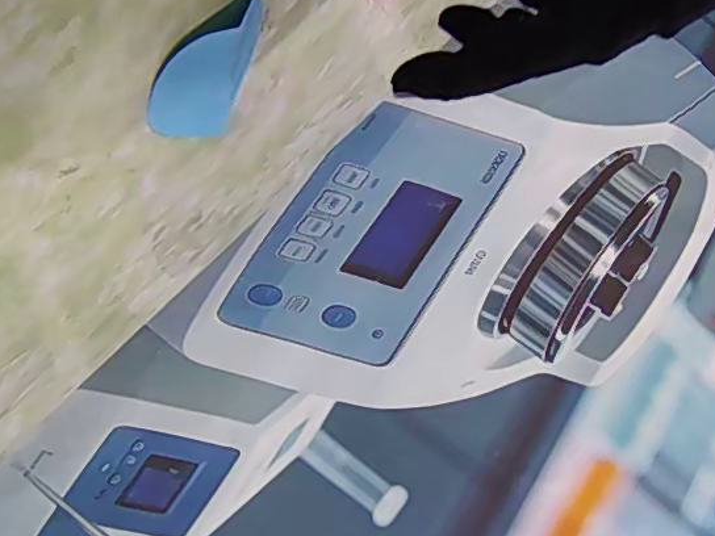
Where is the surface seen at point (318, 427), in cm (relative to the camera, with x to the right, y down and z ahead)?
(-3.3, 14.1, 62.2)

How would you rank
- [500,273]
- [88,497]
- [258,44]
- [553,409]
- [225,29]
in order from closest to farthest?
[225,29], [258,44], [88,497], [553,409], [500,273]

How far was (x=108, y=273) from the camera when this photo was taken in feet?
1.438

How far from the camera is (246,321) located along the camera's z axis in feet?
2.143

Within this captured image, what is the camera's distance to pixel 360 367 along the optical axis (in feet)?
2.145

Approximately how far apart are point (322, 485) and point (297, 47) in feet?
1.157

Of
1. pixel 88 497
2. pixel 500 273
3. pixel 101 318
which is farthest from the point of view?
pixel 500 273

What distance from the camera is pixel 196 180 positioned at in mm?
446

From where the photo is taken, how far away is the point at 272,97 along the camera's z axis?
45.6cm

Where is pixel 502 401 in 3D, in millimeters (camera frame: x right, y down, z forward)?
(139, 128, 668)

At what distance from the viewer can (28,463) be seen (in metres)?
0.568

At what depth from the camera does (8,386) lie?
43.1 cm

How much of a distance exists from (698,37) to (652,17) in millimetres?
798

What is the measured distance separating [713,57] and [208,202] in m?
0.788

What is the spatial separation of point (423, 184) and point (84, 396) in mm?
385

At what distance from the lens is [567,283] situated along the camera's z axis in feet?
2.441

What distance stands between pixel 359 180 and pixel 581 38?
0.448 metres

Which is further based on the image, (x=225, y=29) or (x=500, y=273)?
(x=500, y=273)

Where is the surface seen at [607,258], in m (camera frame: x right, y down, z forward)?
(0.275, -0.010, 0.771)

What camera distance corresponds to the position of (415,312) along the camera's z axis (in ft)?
2.264

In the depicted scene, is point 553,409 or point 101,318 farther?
point 553,409

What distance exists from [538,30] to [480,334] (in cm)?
41.6

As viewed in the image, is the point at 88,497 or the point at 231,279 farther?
the point at 231,279
